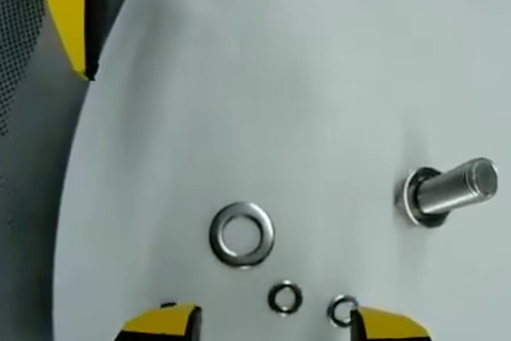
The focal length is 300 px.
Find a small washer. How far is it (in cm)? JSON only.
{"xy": [286, 286], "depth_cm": 15.6}
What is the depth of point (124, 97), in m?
0.182
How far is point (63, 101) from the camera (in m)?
0.187
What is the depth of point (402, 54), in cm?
18.9
